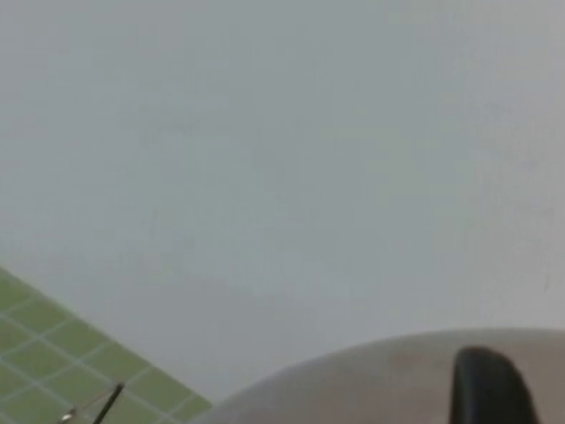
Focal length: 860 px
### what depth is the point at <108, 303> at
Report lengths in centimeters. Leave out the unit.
64.5

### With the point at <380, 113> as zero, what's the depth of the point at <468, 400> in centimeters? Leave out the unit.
-36.0

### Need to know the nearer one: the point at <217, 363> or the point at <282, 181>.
point at <282, 181>

